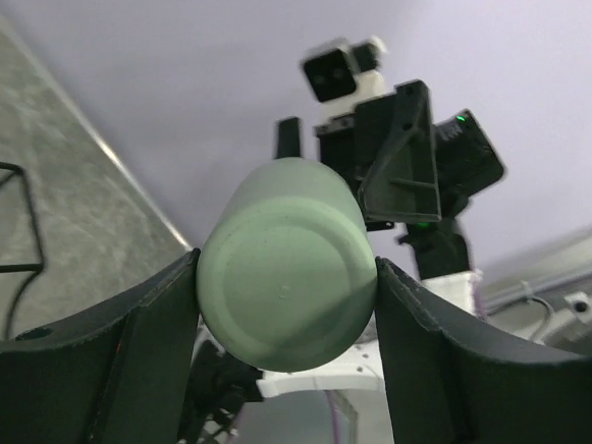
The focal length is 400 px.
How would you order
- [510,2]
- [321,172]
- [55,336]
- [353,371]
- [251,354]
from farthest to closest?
1. [510,2]
2. [353,371]
3. [321,172]
4. [251,354]
5. [55,336]

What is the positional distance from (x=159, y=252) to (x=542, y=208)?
74.5 centimetres

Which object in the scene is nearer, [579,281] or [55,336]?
[55,336]

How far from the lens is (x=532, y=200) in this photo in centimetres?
76.2

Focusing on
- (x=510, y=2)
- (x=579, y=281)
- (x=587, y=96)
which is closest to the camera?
(x=510, y=2)

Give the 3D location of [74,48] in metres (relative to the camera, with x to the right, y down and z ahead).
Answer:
(-0.394, -0.310, 0.709)

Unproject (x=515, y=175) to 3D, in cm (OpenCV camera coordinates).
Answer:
(41.7, -8.8, 74.2)

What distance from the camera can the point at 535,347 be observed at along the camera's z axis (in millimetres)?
68

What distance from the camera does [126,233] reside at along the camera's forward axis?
2.283 ft

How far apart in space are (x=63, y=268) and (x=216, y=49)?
423mm

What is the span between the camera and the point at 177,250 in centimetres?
79.1

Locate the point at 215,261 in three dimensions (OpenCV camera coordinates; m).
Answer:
(-0.026, 0.012, 0.128)

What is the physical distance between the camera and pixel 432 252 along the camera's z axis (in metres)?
0.40

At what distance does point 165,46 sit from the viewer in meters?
0.69

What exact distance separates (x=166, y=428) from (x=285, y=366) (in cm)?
4.1

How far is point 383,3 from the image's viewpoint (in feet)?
2.02

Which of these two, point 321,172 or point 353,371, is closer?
point 321,172

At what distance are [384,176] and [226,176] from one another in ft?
1.94

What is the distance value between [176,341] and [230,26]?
655 millimetres

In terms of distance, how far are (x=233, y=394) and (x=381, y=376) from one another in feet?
0.71

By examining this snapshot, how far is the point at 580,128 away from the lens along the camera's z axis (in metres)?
0.69

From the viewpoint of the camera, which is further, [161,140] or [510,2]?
[161,140]

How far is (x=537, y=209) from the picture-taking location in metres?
0.77
